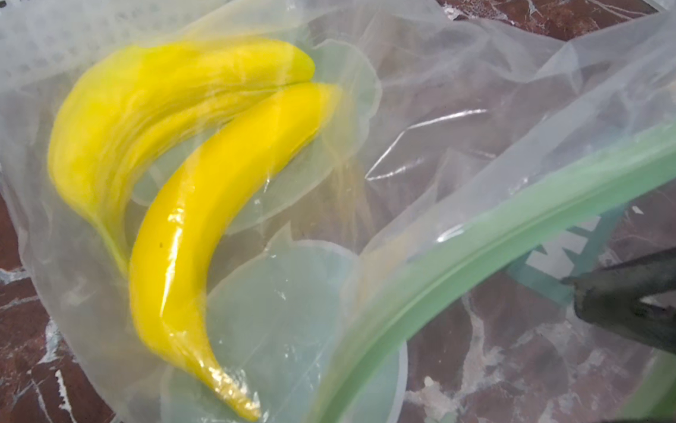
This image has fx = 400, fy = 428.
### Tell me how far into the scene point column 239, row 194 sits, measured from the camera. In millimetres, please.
approx. 196 mm

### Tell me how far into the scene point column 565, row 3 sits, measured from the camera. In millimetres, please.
approx. 384 mm

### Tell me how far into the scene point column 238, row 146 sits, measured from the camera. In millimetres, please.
approx. 199 mm

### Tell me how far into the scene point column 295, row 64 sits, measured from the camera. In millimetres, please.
approx. 233 mm

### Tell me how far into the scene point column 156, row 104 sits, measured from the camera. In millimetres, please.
approx. 191 mm

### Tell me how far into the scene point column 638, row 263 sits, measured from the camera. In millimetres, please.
approx. 120 mm

